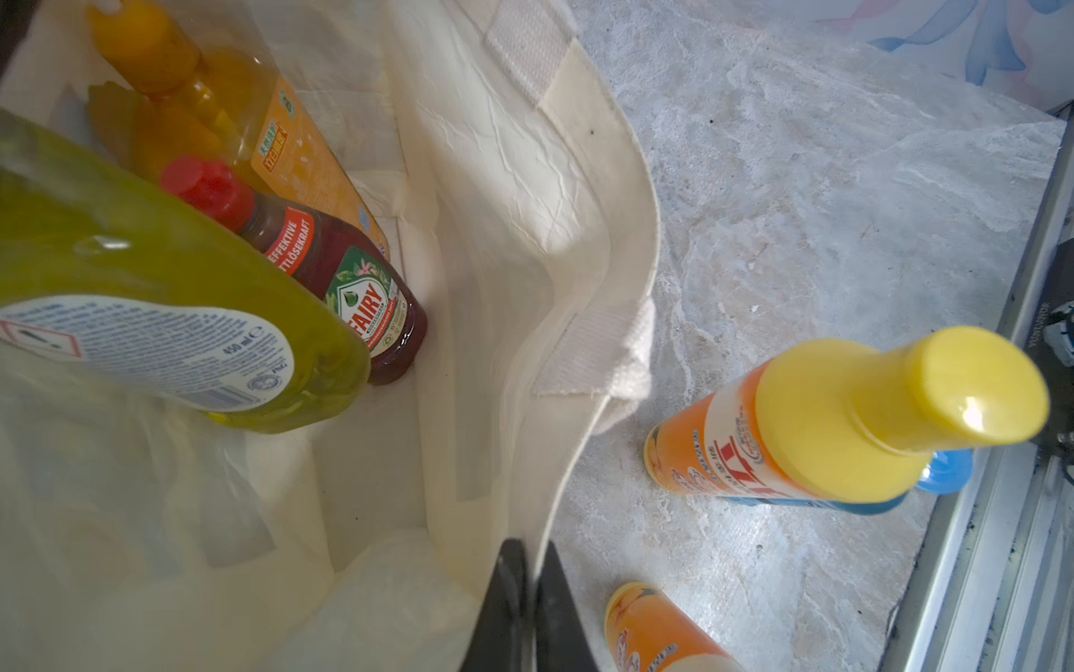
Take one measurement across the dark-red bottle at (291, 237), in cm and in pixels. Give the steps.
True span ≈ 17.9 cm
Opposite edges: (211, 162), (415, 354)
Apparent span = √((415 - 211)² + (354 - 162)²) = 280 px
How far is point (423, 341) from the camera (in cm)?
33.5
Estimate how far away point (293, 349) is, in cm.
15.3
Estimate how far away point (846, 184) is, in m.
0.380
